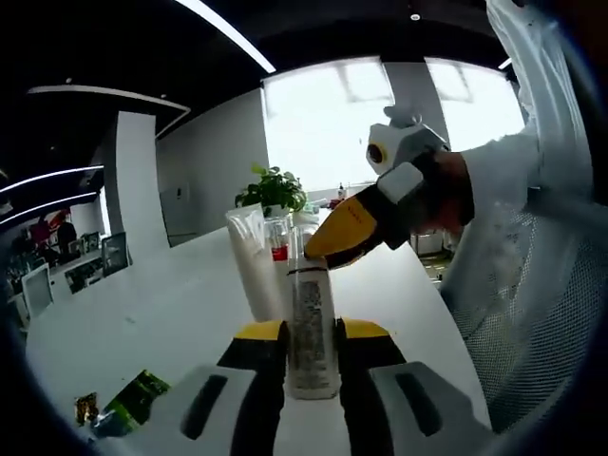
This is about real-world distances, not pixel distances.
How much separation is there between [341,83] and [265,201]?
7.457ft

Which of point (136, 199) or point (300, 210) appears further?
point (136, 199)

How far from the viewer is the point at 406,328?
0.736 feet

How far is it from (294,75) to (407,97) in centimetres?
161.4

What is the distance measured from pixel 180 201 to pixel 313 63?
3.111m

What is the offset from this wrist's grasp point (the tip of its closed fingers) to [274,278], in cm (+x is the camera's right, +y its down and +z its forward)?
(-3.2, 0.2, 7.6)

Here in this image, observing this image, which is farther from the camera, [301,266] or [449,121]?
[449,121]

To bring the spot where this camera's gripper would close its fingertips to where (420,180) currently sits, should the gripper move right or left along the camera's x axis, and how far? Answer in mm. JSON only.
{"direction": "right", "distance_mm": 82}

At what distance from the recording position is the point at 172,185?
118.33 inches

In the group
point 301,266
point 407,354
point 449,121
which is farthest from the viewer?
point 449,121

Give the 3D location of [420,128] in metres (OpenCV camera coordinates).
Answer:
(0.112, -0.098, 0.158)

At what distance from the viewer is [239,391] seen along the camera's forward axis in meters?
0.044

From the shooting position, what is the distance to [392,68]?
190.9cm

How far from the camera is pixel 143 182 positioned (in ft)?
7.027

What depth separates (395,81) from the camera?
1.953m

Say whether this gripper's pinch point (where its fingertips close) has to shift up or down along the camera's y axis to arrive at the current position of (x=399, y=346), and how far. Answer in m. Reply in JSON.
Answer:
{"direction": "down", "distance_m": 0.094}

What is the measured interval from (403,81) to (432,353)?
2975 millimetres

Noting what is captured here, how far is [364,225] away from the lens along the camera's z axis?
122mm

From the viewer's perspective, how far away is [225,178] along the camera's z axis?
9.073 feet

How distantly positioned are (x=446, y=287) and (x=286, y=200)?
879 mm

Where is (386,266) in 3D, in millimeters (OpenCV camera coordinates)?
(178, 87, 425)

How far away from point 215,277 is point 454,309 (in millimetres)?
551

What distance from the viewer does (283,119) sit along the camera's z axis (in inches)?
97.03

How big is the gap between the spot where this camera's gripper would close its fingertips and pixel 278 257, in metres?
0.111

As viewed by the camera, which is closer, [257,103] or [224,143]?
[257,103]

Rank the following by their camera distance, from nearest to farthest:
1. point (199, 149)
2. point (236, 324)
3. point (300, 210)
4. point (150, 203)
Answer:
point (236, 324), point (300, 210), point (150, 203), point (199, 149)

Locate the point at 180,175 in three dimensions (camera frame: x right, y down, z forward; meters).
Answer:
(-2.249, -0.928, 2.935)
